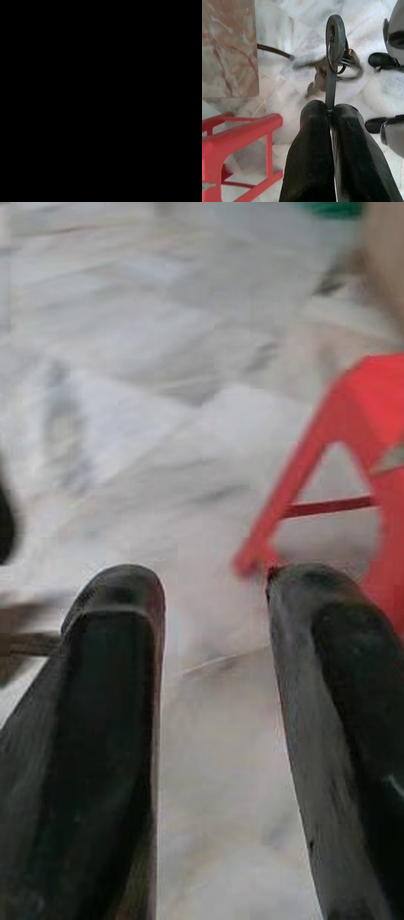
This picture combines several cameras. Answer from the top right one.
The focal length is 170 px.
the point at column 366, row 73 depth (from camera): 74.4cm
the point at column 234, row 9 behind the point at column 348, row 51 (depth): 45.5cm
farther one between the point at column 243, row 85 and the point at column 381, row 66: the point at column 381, row 66
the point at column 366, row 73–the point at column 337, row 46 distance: 72.4cm
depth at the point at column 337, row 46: 7.8cm
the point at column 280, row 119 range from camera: 85.3cm
